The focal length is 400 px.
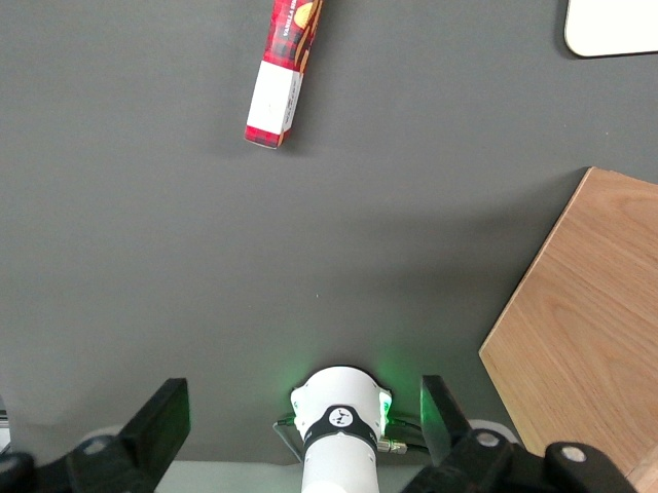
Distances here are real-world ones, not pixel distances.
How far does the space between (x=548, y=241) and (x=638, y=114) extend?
20.5 centimetres

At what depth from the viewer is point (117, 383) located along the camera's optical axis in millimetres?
748

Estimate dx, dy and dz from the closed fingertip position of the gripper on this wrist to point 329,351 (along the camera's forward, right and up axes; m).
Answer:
(0.544, 0.008, -0.125)

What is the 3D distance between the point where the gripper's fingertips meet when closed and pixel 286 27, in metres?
0.399

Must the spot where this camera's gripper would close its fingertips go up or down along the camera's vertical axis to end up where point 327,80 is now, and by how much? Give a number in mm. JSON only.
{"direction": "up", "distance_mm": 284}

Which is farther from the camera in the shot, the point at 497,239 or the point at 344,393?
the point at 344,393

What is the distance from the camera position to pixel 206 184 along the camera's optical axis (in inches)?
23.52

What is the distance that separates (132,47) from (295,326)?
0.477 metres

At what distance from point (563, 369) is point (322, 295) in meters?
0.357

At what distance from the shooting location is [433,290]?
655 mm

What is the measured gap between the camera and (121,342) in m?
0.711

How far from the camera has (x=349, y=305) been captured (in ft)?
2.200

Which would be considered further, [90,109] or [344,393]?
[344,393]

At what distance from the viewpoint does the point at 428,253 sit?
0.631m

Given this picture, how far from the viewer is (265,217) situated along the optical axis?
2.015ft

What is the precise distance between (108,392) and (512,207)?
31.17 inches

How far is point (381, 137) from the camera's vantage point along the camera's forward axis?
56.5 centimetres

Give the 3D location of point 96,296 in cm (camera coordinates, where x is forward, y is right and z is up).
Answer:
(67.6, -40.2, -7.6)

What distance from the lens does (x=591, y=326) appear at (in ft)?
1.547

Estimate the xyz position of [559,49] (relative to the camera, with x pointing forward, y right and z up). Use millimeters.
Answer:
(517, 297, 264)

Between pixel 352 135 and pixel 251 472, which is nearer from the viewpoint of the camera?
pixel 352 135

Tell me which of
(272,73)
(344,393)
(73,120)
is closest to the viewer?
(272,73)

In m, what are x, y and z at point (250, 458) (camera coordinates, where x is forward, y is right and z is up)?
(0.813, -0.167, -0.424)

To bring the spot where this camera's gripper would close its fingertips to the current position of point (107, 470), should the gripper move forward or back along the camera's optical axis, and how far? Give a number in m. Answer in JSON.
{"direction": "back", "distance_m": 0.071}

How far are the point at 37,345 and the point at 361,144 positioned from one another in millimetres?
679

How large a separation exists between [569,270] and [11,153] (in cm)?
81.6

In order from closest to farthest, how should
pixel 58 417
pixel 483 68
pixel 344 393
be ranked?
pixel 483 68, pixel 344 393, pixel 58 417
